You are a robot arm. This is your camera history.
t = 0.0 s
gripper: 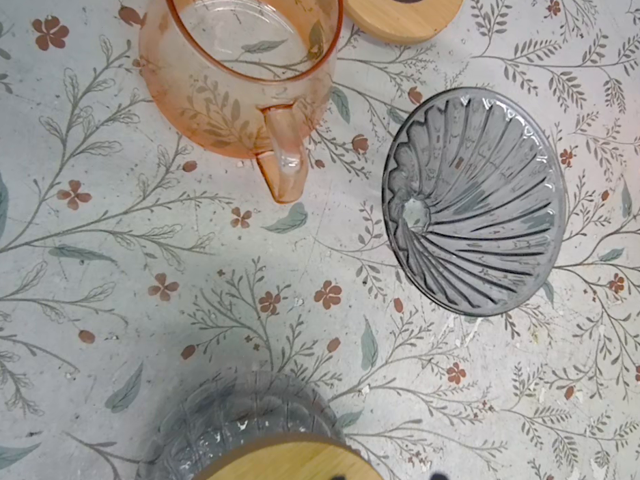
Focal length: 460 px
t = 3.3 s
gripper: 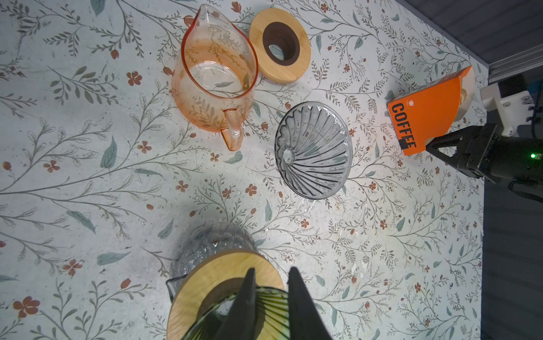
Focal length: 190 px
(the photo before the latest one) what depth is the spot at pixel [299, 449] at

174 mm

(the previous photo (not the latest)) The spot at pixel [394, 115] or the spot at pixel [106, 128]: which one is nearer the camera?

The spot at pixel [106, 128]

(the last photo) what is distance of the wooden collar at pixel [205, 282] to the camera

156 mm

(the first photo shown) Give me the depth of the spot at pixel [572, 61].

348 mm

